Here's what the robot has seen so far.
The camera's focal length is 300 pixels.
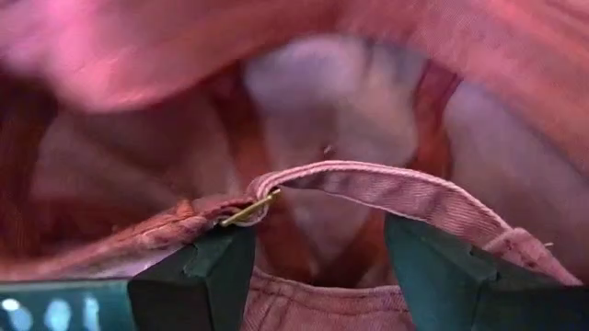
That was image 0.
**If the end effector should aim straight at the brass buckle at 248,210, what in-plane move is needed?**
Shift it 2.4 centimetres to the left and 1.4 centimetres up.

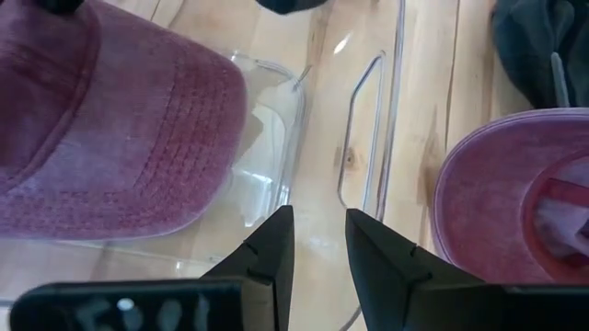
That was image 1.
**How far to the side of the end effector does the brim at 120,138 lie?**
9.4 centimetres to the left, roughly.

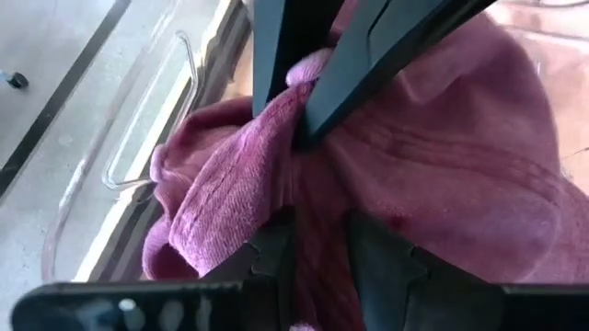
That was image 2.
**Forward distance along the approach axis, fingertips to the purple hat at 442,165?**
0.6 centimetres or so.

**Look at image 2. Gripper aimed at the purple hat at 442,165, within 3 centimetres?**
No.

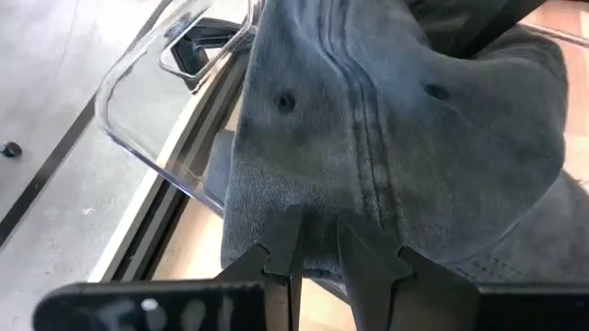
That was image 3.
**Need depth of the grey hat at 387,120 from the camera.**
Somewhere near 10.7 centimetres.

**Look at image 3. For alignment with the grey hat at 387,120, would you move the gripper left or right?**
Right for the grey hat at 387,120.

